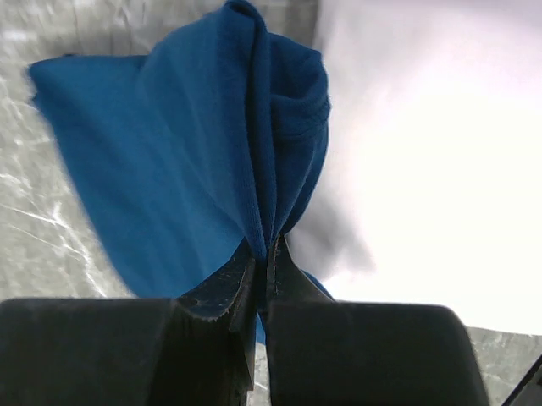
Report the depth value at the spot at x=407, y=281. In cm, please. 23.9 cm
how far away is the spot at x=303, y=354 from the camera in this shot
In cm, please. 3.1 cm
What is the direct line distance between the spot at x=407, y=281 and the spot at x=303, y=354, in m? 0.232 m
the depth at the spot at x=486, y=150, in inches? 7.7 in
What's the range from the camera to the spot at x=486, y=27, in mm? 162 mm
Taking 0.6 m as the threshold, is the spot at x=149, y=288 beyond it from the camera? no
